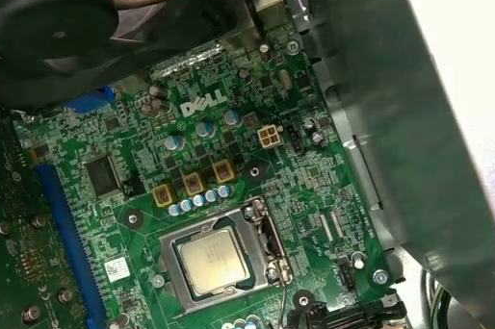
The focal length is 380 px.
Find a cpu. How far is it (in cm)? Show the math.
Pixel: (211, 258)
Edge pixels: (185, 274), (240, 251)
Size in the image = sqrt((240 - 185)^2 + (274 - 251)^2) = 60 px
Real size ≈ 3.3 cm
Distance from the camera = focal length * real size / size in the image = 380 * 3.3 / 60 = 20.9 cm
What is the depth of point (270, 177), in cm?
21.0
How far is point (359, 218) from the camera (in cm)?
20.5
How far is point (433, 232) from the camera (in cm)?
11.3
